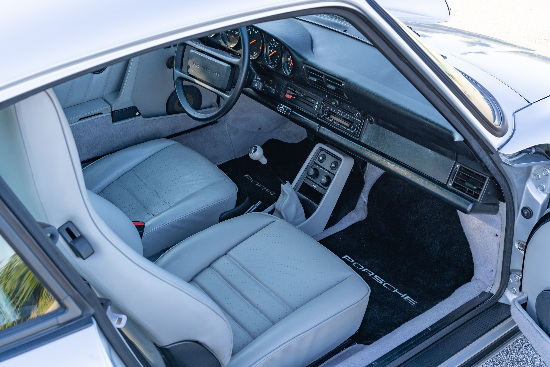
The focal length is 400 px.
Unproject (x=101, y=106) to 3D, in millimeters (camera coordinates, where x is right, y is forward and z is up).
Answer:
(-1020, 2365, 453)

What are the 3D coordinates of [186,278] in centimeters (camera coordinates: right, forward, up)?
(-33, 151, -36)

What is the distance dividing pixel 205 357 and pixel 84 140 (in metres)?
1.70

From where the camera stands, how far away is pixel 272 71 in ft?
7.46

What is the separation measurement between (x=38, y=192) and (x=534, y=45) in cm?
214

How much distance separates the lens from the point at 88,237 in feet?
2.67

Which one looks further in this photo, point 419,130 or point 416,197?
point 416,197

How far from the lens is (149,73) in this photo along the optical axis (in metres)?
2.49

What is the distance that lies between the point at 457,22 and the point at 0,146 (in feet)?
8.43

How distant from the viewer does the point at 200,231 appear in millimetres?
1986

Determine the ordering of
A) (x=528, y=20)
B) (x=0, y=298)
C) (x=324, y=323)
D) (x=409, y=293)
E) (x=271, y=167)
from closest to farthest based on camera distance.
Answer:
(x=0, y=298), (x=324, y=323), (x=409, y=293), (x=271, y=167), (x=528, y=20)

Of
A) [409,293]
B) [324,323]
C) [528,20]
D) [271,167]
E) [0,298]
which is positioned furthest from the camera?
[528,20]

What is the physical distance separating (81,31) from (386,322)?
176cm

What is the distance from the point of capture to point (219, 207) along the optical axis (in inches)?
80.4

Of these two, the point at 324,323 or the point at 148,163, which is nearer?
the point at 324,323

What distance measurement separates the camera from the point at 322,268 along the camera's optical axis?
5.11 feet

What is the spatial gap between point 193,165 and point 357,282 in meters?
1.09

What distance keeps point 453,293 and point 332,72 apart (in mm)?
1169

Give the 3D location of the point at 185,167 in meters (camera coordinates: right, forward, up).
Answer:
(-0.48, 2.15, 0.09)

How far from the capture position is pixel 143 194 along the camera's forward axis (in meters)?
2.03

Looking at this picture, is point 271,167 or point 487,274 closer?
point 487,274

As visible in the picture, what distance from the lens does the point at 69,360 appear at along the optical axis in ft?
2.24

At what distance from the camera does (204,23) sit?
72cm
